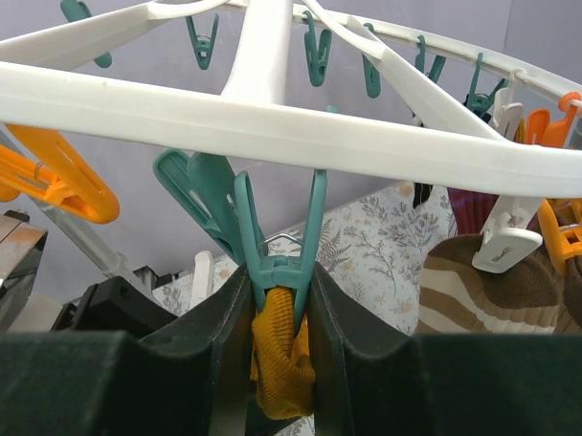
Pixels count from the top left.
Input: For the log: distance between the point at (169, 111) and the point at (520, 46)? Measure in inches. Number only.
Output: 28.3
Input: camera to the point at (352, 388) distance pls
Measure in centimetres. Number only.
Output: 5.4
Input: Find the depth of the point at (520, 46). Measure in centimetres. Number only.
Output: 62.3
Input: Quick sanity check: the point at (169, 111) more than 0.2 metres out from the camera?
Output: Nope
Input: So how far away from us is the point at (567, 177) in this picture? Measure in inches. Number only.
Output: 4.3
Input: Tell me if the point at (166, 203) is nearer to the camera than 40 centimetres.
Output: Nope
